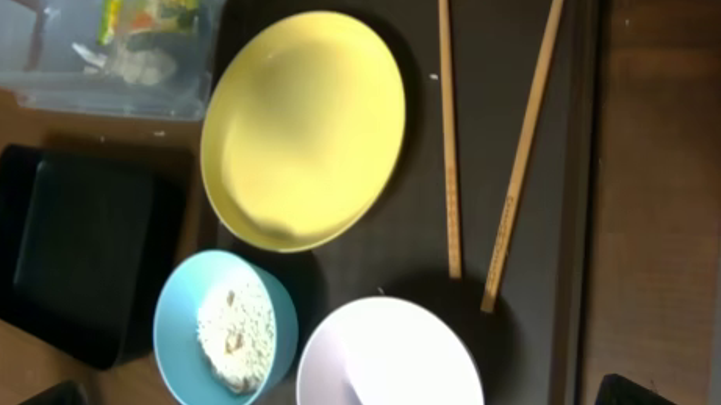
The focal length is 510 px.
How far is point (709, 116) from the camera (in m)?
0.270
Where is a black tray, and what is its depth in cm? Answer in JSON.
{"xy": [387, 257], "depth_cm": 35.3}
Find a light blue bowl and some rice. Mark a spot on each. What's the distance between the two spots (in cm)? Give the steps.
Light blue bowl: at (202, 394), depth ≈ 39.2 cm
Rice: at (236, 333), depth ≈ 39.9 cm
Offset in the image plane ≈ 5.3 cm
Depth offset = 39.9 - 39.2 = 0.7 cm
Straight-line distance = √(offset in the image plane² + depth offset²) = √(5.3² + 0.7²) = 5.3 cm
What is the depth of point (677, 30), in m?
0.282
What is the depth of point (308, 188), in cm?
39.1
